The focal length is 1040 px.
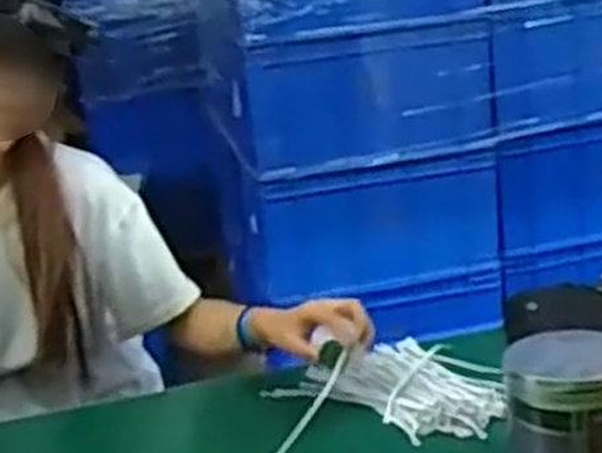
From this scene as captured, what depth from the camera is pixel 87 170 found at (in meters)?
1.369

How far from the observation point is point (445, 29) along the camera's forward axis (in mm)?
2198

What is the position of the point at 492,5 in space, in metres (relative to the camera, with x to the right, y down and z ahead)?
(0.406, -0.467, 2.171)

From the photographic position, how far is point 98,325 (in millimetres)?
1442

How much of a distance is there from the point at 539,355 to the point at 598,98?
134.0 cm

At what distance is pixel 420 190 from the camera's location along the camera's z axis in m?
2.212

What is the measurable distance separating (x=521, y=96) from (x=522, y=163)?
0.474ft

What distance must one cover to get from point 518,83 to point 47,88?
1160 mm

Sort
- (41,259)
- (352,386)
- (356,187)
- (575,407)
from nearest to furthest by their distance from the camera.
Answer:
(575,407) → (352,386) → (41,259) → (356,187)

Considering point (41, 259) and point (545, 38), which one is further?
point (545, 38)

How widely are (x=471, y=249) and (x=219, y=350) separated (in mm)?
976

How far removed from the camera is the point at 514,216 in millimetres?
2273

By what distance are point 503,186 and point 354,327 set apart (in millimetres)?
1163

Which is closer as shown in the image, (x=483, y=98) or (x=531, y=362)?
(x=531, y=362)

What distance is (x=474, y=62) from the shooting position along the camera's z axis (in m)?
2.199

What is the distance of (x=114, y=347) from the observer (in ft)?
4.830

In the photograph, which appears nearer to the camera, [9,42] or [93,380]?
[9,42]

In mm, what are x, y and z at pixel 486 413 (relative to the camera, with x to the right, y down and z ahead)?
(198, 198, 1117)

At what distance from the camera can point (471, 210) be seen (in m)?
2.239

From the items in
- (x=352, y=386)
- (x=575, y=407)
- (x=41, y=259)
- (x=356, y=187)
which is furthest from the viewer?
(x=356, y=187)

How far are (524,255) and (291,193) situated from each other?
0.545 metres

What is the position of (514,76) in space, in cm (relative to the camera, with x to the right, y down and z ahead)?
(46.1, -32.3, 221.7)

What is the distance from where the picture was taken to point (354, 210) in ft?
7.259
